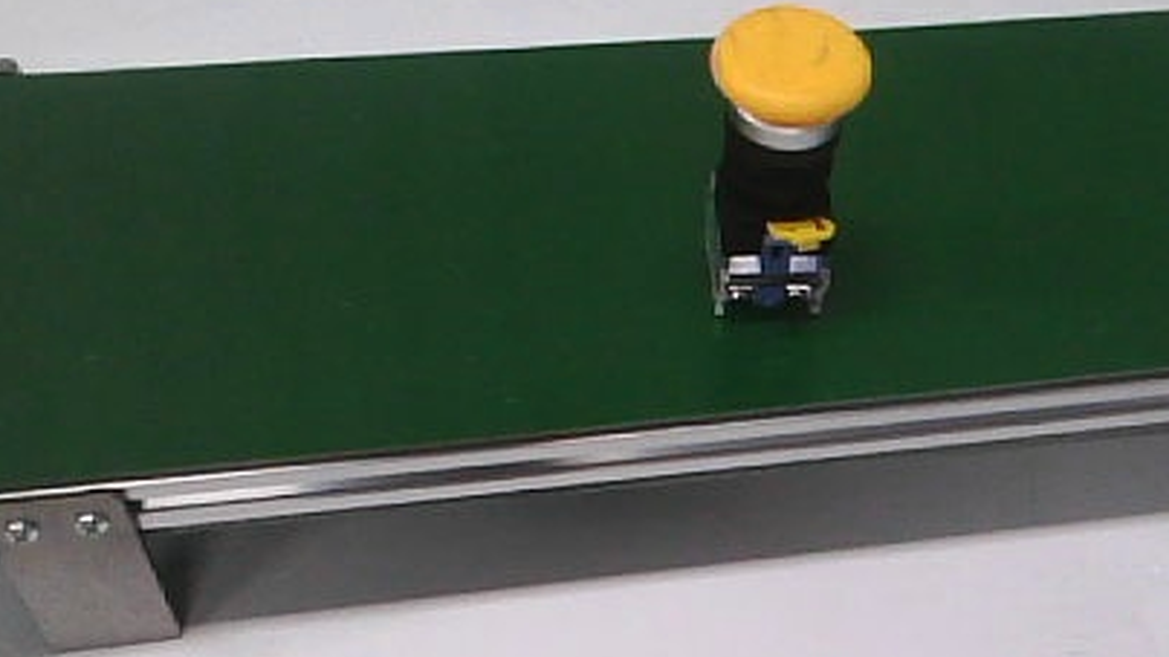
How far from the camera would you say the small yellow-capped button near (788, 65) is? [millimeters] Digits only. 328
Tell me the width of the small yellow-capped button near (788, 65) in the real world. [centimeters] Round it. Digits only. 4
